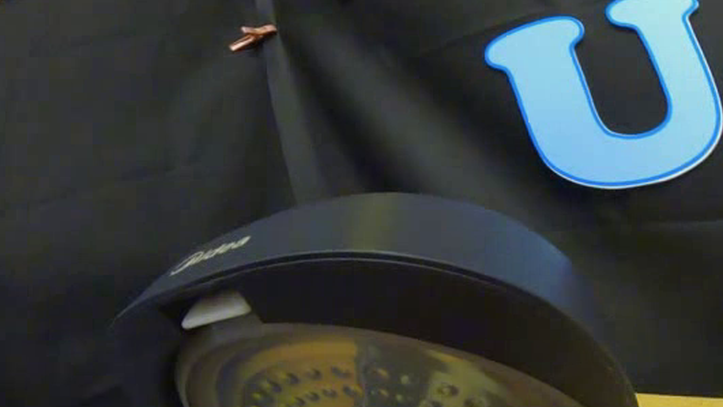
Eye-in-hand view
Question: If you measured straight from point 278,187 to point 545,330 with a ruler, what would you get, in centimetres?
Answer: 108.9

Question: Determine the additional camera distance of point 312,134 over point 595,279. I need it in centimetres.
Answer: 50.7

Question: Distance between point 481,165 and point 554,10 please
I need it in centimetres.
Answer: 33.4

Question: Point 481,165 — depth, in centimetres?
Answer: 74.0

